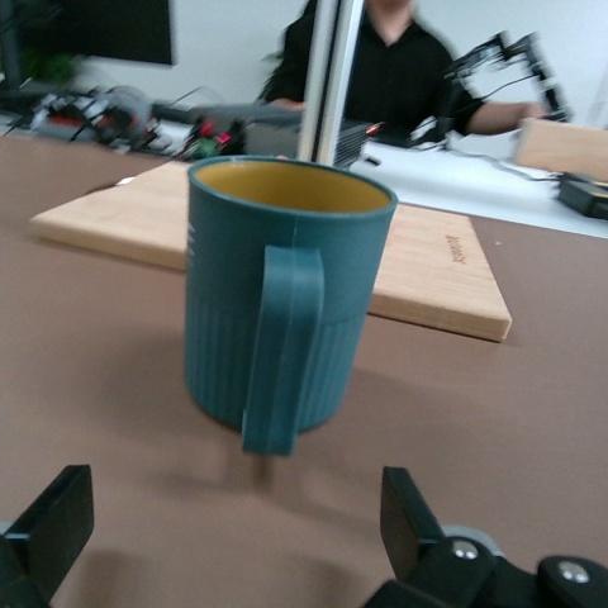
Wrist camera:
Q: Figure out whether the cup seen at x=283, y=285 lies left or right of the hand.
A: right
Q: I'd like to know the vertical offset, gripper frame, from my fingers' line to the cup seen at x=283, y=285. [meters] Number only. Count down as positive.
A: -0.071
